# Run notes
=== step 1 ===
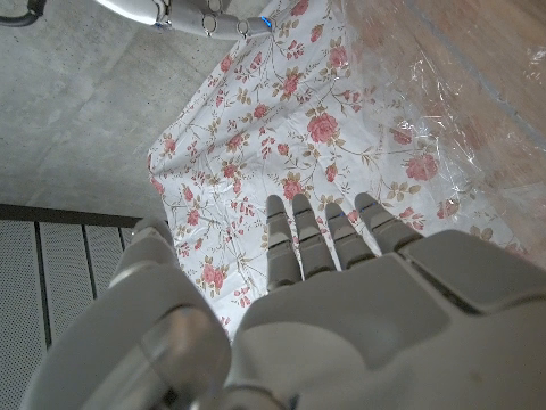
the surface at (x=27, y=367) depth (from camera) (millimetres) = 998
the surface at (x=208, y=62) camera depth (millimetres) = 1077
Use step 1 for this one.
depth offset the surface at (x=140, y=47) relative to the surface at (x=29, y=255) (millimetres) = -266
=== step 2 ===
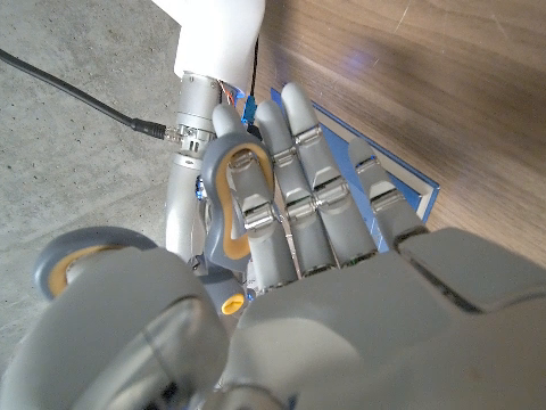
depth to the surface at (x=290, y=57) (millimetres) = 308
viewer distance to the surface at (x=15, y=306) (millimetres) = 960
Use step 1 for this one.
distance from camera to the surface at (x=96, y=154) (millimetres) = 1209
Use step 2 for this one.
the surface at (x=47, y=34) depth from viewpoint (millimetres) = 611
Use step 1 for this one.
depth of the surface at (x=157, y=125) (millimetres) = 1227
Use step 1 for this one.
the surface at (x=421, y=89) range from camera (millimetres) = 468
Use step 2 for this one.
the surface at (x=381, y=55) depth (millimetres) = 191
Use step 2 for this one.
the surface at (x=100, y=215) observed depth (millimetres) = 920
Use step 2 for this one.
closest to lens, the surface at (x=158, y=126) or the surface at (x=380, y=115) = surface at (x=380, y=115)
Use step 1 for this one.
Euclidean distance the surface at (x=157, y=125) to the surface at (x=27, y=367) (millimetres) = 1028
